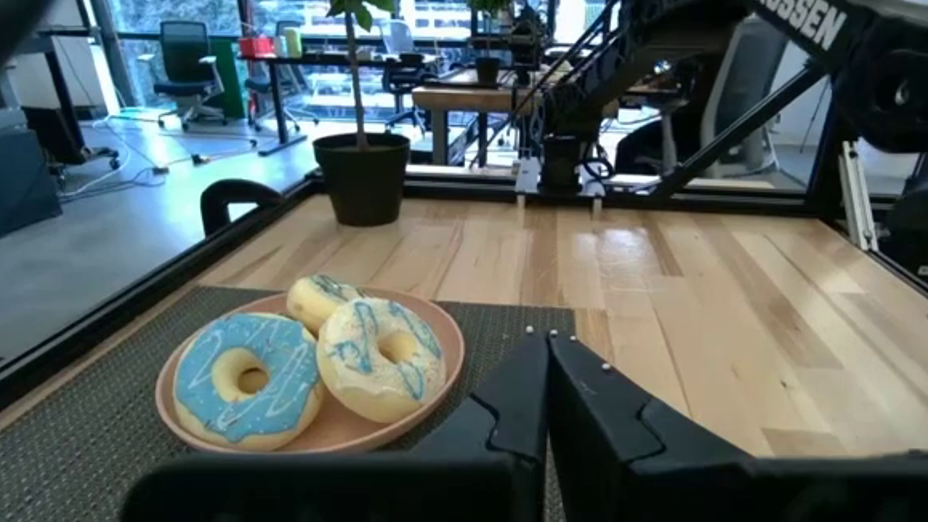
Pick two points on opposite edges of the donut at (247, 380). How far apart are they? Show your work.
Physical size ≈ 7.8 cm
Edge pixels: (175, 382), (319, 382)
Size in the image = 319 - 175 = 144 px
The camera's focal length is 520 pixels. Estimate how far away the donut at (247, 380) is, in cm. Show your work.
Depth = focal length * physical size / size in the image = 520 * 7.8 / 144 = 28.2 cm
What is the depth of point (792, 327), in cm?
44.8
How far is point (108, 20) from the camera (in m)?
4.094
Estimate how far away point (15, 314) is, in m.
2.022
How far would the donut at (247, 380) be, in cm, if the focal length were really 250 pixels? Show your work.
Depth = focal length * physical size / size in the image = 250 * 7.8 / 144 = 13.5 cm
